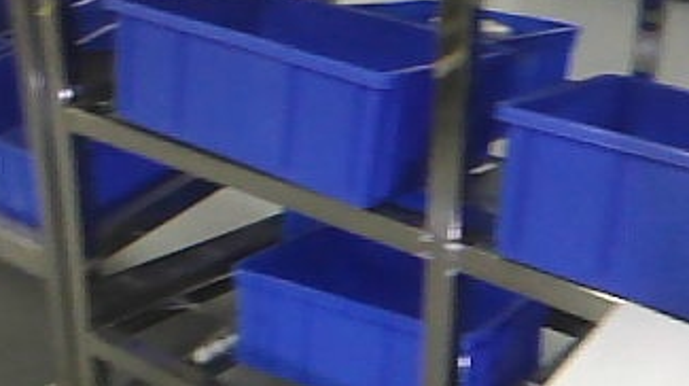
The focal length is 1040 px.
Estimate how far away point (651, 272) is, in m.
1.052
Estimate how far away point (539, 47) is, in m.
1.709
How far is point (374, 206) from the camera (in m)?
1.272
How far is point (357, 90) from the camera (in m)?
1.197
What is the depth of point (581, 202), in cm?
108.4
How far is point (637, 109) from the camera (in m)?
1.349
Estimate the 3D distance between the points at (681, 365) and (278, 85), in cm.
58.2
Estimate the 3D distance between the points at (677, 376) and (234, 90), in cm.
65.2
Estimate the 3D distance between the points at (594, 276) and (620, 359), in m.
0.179
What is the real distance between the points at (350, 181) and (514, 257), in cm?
21.6
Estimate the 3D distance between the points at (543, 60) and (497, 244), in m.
0.659
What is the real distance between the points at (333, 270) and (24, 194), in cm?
55.1
